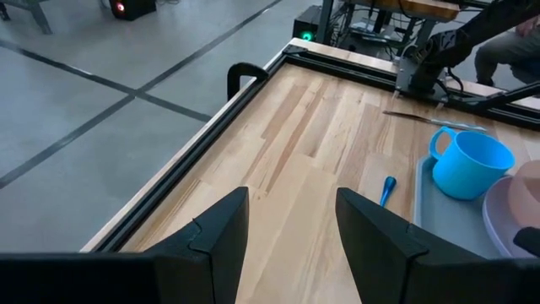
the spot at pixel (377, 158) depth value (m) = 0.53
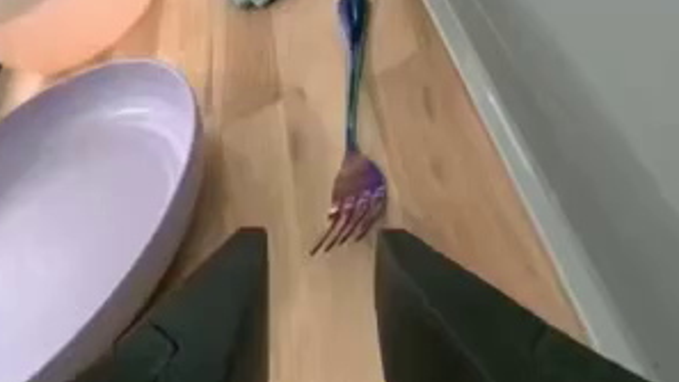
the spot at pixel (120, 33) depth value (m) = 0.55
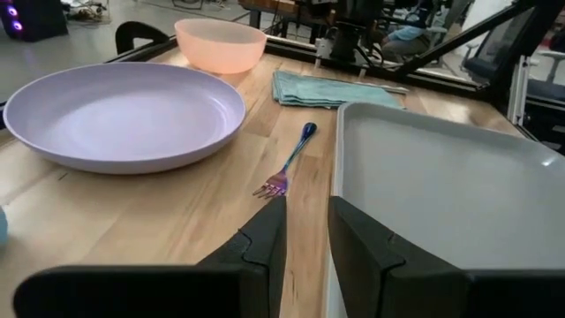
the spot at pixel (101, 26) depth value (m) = 3.43
